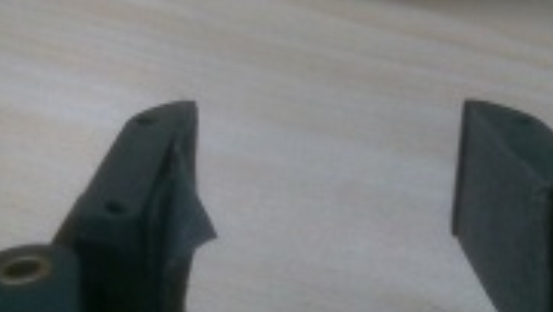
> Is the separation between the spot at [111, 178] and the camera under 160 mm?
Yes.
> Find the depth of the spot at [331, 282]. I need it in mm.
153
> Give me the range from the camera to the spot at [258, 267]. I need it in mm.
156
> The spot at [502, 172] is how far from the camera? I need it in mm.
89
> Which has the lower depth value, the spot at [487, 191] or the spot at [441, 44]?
spot at [487, 191]
